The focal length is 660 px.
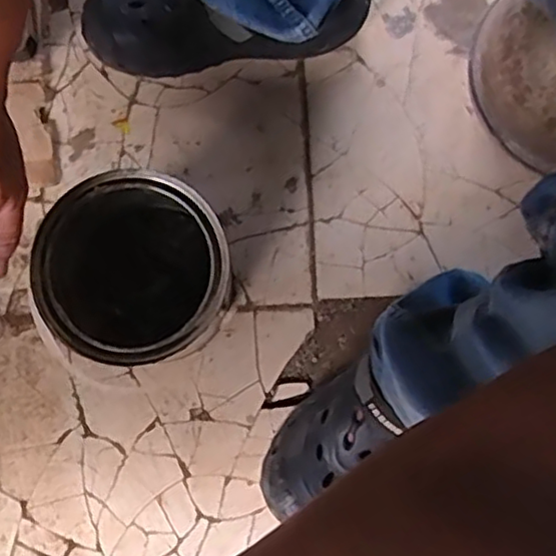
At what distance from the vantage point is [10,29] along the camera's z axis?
1.094ft

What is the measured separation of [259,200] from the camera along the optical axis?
670 millimetres

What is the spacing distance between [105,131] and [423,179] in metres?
0.330

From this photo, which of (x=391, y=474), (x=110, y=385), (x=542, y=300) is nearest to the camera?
(x=391, y=474)

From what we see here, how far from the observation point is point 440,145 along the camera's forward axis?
67.2 cm

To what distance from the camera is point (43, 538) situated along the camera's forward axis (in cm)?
62.9

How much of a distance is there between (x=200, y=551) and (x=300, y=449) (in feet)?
0.479

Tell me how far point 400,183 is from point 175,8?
28.1 cm

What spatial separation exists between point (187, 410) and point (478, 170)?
14.82 inches

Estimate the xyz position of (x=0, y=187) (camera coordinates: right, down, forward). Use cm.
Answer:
(-16.0, -5.2, 37.3)

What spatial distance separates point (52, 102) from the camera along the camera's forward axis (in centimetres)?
67.7

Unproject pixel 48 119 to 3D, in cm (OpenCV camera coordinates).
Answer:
(-23.9, -16.5, 67.2)

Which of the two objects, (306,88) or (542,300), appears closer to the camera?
(542,300)

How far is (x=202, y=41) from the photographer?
65.1 cm

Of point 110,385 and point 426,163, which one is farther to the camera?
point 426,163

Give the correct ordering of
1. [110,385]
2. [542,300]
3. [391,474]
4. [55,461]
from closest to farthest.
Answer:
[391,474] → [542,300] → [110,385] → [55,461]

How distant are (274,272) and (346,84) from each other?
21.0 centimetres

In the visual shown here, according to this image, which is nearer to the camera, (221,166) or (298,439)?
(298,439)

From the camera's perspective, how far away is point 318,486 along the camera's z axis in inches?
23.39

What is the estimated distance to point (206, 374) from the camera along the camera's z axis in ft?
2.136

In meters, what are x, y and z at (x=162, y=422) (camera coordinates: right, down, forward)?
(-0.113, 0.141, 0.647)

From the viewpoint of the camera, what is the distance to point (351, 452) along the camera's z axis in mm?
589

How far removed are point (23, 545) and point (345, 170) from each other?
479 mm
